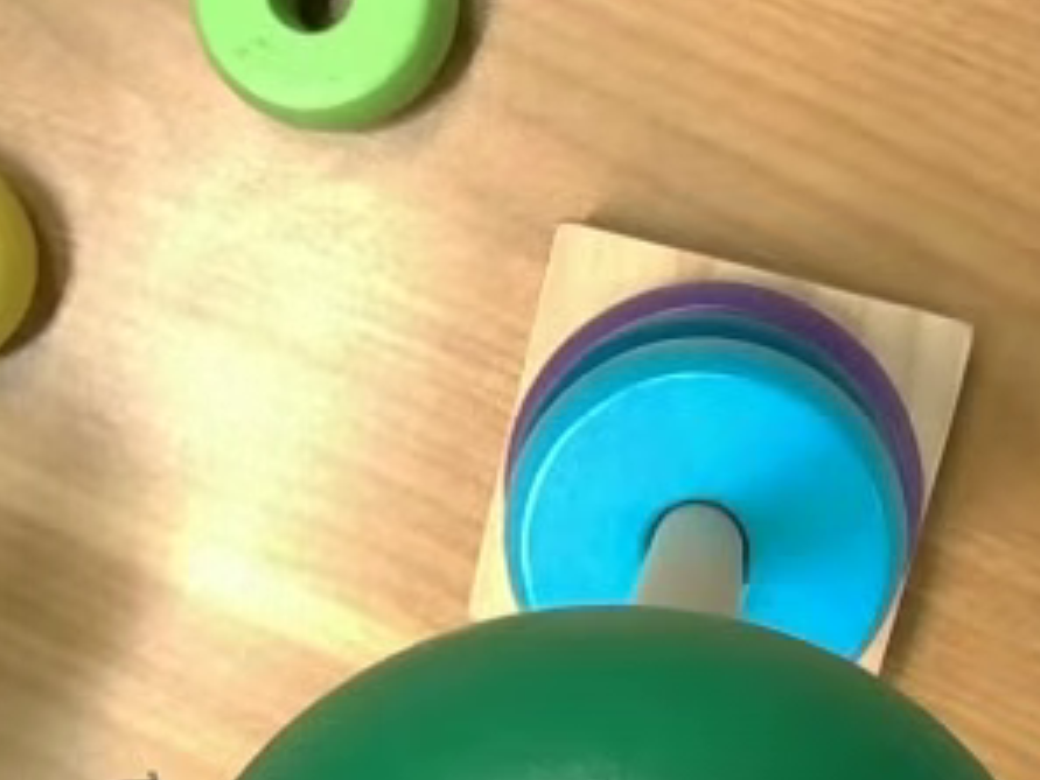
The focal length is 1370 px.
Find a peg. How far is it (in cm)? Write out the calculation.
Position in the image: (695, 561)
Edge pixels: (646, 549), (743, 563)
Size in pixels = sqrt((743 - 646)**2 + (563 - 549)**2) = 98 px
Actual size ~ 1.4 cm
Distance from the camera = focal length * actual size / size in pixels = 1370 * 1.4 / 98 = 19.6 cm
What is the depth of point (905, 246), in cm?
27.8
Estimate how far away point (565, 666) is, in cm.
8.1
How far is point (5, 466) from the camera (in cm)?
30.5
